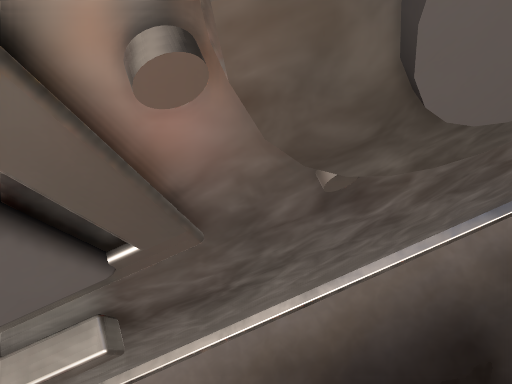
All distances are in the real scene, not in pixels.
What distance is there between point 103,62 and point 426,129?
19.3 centimetres

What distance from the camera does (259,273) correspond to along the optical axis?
531 mm

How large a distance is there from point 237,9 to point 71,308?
1.135ft

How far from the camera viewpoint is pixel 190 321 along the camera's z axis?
24.34 inches

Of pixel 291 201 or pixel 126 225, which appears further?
pixel 291 201

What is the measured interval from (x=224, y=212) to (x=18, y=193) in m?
0.152

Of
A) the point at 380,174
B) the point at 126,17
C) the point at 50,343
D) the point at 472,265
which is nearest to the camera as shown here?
the point at 126,17

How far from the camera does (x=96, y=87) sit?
17.7 cm

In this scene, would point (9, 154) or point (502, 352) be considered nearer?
point (9, 154)

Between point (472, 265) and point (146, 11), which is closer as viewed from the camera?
point (146, 11)

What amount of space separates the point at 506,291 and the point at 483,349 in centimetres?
21.0

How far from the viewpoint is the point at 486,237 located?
149.8 centimetres

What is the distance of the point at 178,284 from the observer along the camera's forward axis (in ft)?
1.465

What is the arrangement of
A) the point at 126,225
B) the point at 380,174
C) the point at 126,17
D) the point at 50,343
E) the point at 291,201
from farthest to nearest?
the point at 50,343 > the point at 291,201 > the point at 380,174 > the point at 126,225 > the point at 126,17

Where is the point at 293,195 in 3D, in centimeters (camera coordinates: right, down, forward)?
(3.1, 0.3, 35.6)

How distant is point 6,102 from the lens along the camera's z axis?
0.141 m

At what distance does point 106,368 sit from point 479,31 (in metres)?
0.702

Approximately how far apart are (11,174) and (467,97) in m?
0.218

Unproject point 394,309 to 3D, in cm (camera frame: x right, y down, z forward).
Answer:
(47.9, 40.7, 146.8)

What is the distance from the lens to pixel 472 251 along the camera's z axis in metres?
1.489

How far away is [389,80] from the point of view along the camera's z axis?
20.0cm

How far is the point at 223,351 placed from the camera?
1.525 meters

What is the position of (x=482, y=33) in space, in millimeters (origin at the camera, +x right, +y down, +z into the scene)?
(92, -64, 172)
